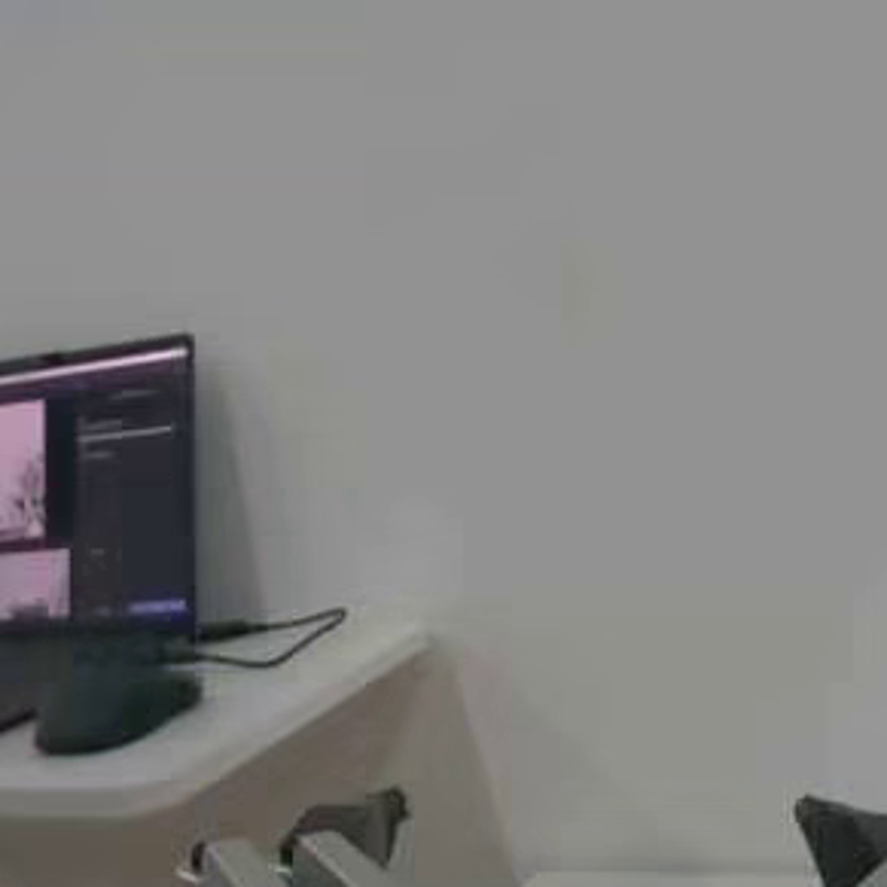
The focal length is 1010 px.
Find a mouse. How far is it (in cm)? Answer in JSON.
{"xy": [111, 702], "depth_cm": 56.2}
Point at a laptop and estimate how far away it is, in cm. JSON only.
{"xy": [28, 452], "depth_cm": 85.2}
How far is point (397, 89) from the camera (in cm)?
75.9
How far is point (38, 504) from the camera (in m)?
0.846
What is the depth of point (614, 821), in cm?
79.2
